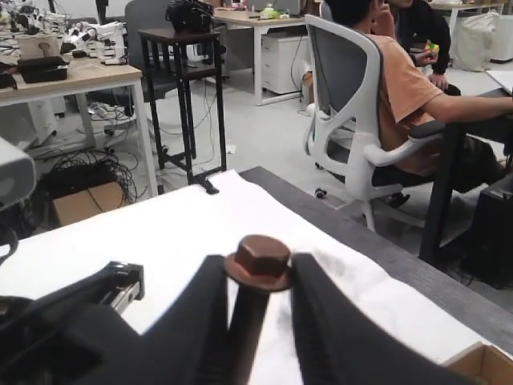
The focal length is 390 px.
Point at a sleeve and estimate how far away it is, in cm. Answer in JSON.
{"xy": [410, 90], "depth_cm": 122.2}
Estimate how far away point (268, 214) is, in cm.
71.1
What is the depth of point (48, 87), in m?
1.605
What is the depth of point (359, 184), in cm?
145.2
